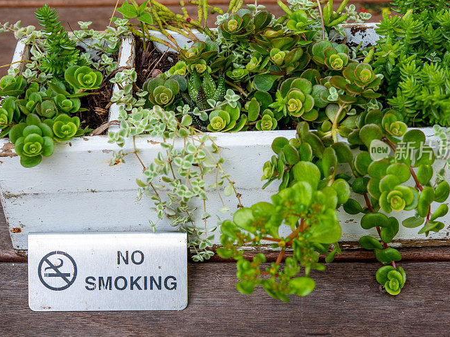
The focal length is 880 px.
<question>distance the white wooden planter box at [113, 188] and the jade-like succulent at [31, 140]
Measure in cm. Reply in plain English.</question>
<answer>The distance separating the white wooden planter box at [113, 188] and the jade-like succulent at [31, 140] is roughly 7.6 cm.</answer>
<question>How far is the spot at pixel [130, 167] from where the picture was taken in cm? Reply in plain English.</question>
<answer>Along the camera's viewing axis, the spot at pixel [130, 167] is 66.7 cm out.</answer>
<question>How much distance separates the camera from the white wooden planter box in cm? Reply in plain English.</question>
<answer>Seen from the camera, the white wooden planter box lies at a depth of 68.1 cm.</answer>
<question>Give me the range from the camera to the jade-like succulent at [31, 140]. Measure in cm. Reply in plain English.</question>
<answer>The picture puts the jade-like succulent at [31, 140] at a depth of 64.2 cm.</answer>
<question>I'm wondering how far the metal sign plate at [108, 272] is from the spot at pixel [130, 167]. Measure in cm. Reply in plain English.</question>
<answer>The 3D distance between the spot at pixel [130, 167] and the metal sign plate at [108, 272] comes to 9.0 cm.</answer>
<question>Say the depth of the metal sign plate. Measure in cm. Reply in plain English.</question>
<answer>The picture puts the metal sign plate at a depth of 69.4 cm.</answer>
<question>Looking at this photo, what's the depth of the spot at pixel [103, 101] in cm? Reply in plain English.</question>
<answer>The range from the camera to the spot at pixel [103, 101] is 73.6 cm.</answer>
<question>Which is closer: the spot at pixel [411, 283], the spot at pixel [97, 13]? Reply in plain English.</question>
<answer>Weighing the spot at pixel [411, 283] against the spot at pixel [97, 13] for camera distance, the nearer is the spot at pixel [411, 283].</answer>
